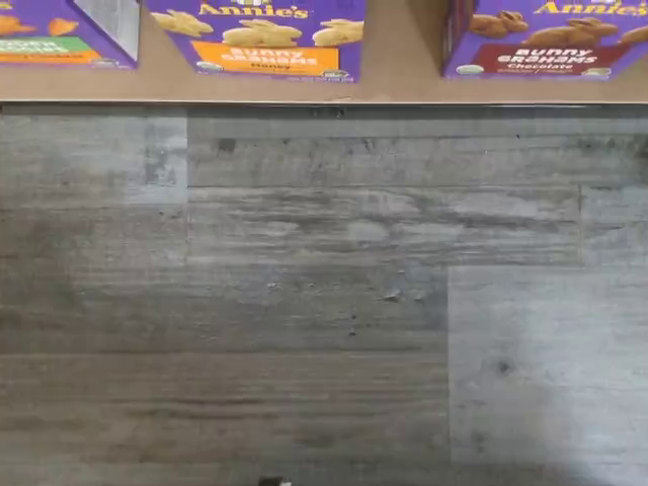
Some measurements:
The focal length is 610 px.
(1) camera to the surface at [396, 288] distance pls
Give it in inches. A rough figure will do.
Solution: About 23 in.
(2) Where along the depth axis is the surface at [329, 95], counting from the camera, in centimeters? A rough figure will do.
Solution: 52 cm.
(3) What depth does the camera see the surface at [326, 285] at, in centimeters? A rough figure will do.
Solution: Maybe 58 cm.
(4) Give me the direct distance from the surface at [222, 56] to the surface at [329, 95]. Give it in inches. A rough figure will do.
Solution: Roughly 4 in.
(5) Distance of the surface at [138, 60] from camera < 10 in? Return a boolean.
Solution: False
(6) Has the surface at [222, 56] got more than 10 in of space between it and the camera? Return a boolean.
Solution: True
